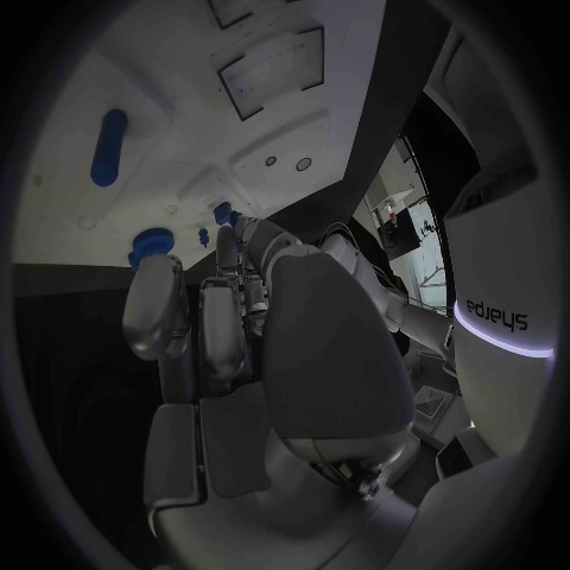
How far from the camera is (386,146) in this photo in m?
0.205

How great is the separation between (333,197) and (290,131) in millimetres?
239

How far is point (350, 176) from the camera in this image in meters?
0.269

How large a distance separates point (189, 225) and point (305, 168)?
0.568 ft

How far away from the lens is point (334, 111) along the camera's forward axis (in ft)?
0.404

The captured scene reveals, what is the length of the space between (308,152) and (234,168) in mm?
88

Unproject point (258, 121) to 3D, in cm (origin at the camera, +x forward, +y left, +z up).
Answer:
(11.3, 2.0, 11.6)

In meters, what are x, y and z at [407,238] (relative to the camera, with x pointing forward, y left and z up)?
(1.299, -1.290, 0.379)

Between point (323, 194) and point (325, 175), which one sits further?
point (323, 194)

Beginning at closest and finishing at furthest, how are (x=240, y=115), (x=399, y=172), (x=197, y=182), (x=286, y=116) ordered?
(x=240, y=115) < (x=286, y=116) < (x=197, y=182) < (x=399, y=172)

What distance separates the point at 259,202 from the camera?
231 mm

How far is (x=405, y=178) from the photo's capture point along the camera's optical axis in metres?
1.211

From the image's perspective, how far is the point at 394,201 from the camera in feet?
4.379

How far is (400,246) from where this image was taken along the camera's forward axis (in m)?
1.390

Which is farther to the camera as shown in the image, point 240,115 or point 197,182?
point 197,182

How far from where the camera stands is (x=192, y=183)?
0.140 meters

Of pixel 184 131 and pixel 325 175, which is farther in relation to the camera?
pixel 325 175

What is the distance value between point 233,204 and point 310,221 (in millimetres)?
267

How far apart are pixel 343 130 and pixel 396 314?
1.585 ft

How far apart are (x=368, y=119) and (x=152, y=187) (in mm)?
250

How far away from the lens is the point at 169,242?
0.627ft

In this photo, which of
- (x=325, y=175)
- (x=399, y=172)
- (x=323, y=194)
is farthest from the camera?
(x=399, y=172)

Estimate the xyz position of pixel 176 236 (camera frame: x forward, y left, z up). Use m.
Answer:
(0.206, 0.156, 0.057)
